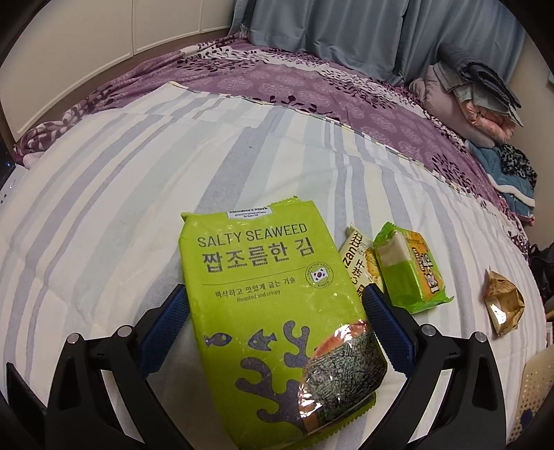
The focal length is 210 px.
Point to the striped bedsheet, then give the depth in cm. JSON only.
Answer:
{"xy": [121, 214], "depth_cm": 14.4}

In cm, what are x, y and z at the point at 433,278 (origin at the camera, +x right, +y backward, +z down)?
(12.2, -12.7, 4.0)

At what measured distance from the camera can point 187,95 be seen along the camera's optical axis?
0.39 m

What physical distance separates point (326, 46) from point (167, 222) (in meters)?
1.29

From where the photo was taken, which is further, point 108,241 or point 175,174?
point 175,174

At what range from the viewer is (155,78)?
0.46 m

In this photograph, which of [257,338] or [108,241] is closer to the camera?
[257,338]

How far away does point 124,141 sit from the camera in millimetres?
206

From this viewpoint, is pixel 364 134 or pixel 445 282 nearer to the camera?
pixel 445 282

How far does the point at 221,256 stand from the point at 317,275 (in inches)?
1.89

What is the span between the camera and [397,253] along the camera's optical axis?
127 mm

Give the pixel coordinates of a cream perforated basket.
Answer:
[535, 394]

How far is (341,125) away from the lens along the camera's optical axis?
1.408 ft

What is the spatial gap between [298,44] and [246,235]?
125.3 centimetres

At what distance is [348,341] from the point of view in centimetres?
8.3

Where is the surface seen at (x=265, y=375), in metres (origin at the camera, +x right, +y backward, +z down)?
(-0.004, -0.073, 0.061)

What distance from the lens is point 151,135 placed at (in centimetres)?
22.0

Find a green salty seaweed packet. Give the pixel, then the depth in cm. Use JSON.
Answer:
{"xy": [273, 312], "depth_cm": 8.9}

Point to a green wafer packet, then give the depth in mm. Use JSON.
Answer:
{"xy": [411, 268], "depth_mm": 119}

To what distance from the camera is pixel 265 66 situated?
2.006 feet

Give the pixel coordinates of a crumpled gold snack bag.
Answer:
(503, 305)

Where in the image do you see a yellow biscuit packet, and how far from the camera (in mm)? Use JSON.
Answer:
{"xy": [358, 262], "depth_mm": 142}

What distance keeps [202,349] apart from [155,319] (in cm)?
2.4
